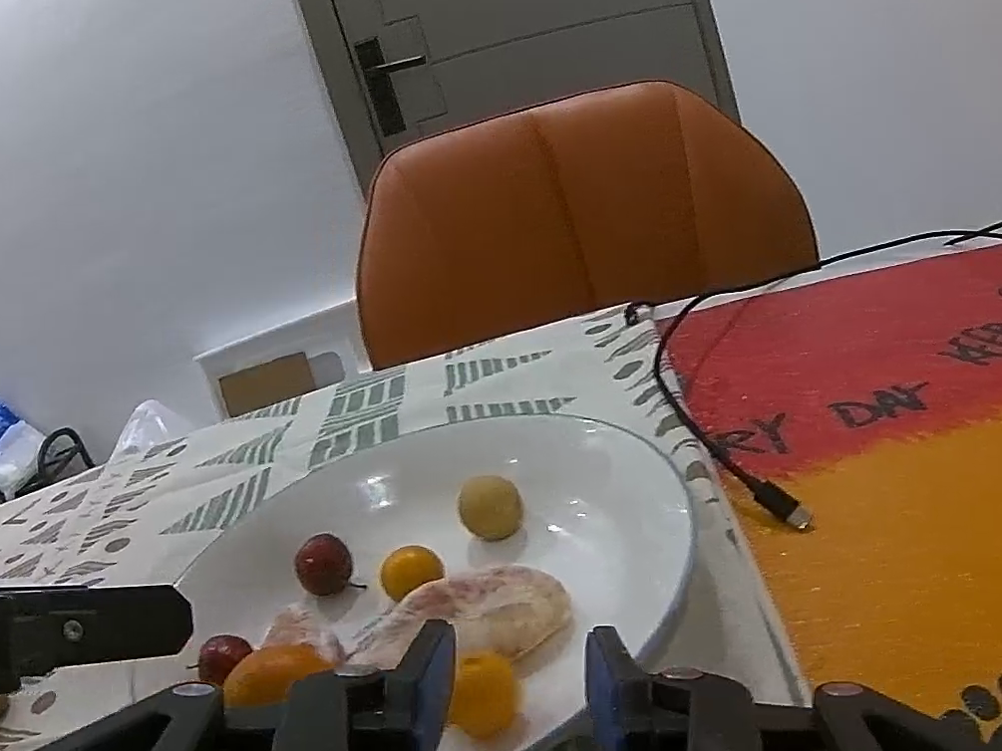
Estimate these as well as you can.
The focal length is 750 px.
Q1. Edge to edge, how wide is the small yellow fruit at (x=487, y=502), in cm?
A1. It's about 2.7 centimetres across.

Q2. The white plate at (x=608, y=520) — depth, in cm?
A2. Somewhere near 27.5 centimetres.

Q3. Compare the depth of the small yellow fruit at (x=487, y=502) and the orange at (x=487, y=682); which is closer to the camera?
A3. Closer: the orange

